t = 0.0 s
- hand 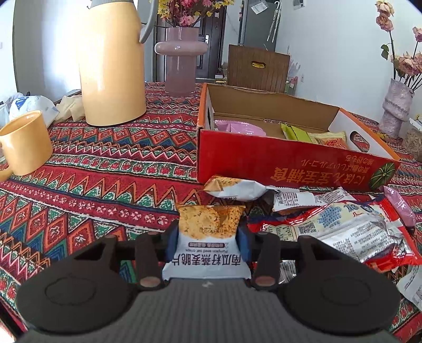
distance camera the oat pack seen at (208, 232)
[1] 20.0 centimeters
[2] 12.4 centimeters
[2]
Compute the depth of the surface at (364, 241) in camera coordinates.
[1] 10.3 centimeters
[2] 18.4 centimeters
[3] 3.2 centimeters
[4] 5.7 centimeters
[1]
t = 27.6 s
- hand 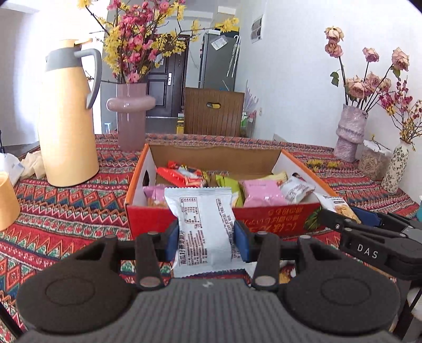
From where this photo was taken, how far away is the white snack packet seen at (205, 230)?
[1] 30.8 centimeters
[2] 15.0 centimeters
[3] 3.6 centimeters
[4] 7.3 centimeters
[2]
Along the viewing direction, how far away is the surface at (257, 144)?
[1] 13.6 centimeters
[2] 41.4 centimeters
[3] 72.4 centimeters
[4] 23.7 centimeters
[3]
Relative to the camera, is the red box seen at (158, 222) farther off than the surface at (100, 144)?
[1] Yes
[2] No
[2]
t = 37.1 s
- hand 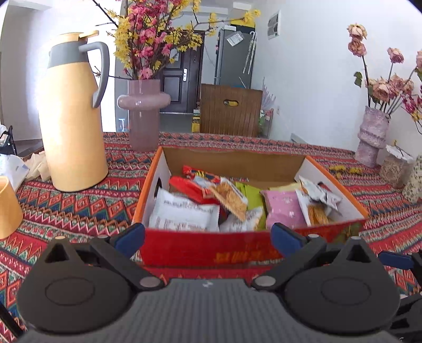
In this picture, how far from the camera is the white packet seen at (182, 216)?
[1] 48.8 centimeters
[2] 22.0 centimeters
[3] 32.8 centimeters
[2]
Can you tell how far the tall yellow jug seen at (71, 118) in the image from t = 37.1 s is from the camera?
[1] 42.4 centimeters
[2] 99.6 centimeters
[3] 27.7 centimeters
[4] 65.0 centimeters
[3]
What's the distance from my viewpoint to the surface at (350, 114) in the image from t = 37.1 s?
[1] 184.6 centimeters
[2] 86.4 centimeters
[2]
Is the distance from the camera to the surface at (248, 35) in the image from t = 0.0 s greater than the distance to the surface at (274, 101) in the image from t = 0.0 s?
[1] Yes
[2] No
[1]
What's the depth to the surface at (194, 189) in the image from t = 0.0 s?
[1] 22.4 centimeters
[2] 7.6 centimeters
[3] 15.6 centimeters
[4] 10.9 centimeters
[1]
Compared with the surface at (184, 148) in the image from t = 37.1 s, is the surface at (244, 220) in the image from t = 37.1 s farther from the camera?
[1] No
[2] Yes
[1]
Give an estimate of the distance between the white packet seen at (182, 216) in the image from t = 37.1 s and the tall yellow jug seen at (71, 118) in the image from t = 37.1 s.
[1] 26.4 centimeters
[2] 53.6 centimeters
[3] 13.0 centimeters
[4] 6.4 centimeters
[1]
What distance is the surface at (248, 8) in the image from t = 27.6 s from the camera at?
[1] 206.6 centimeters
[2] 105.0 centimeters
[1]
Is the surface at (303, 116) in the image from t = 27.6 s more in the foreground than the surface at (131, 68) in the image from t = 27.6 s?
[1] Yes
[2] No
[2]
